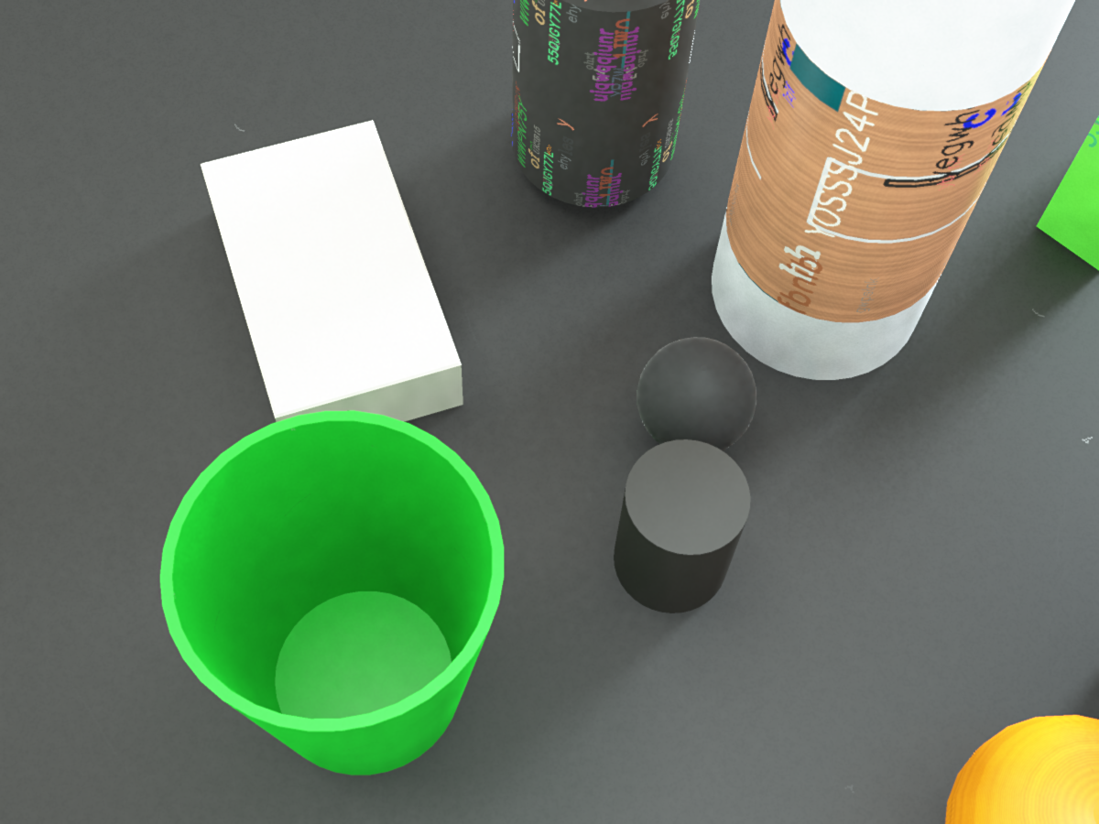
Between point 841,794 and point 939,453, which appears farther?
point 939,453

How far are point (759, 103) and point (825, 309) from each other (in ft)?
0.253

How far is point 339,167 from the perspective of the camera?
1.729 ft

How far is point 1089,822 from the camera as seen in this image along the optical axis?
0.397m

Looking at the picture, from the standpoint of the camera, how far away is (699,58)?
0.592 meters

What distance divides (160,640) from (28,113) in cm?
22.0

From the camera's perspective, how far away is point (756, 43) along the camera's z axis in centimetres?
59.6

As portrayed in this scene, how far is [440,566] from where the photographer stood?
1.467 feet

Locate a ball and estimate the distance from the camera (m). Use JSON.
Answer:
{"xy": [697, 393], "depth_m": 0.481}

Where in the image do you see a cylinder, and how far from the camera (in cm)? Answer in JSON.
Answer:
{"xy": [680, 525], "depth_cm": 44.6}

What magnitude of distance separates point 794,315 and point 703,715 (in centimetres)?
13.4

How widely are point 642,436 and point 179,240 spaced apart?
0.603 ft

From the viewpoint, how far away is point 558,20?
46.9 centimetres

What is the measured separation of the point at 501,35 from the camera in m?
0.595

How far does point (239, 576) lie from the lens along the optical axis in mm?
430

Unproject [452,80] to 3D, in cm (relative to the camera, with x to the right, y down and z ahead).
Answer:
(-3.8, -12.9, 58.4)

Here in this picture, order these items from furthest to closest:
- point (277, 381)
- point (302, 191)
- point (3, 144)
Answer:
point (3, 144), point (302, 191), point (277, 381)

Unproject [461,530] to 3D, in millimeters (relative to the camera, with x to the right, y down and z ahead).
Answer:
(-25, 33, 417)

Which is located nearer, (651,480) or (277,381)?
(651,480)
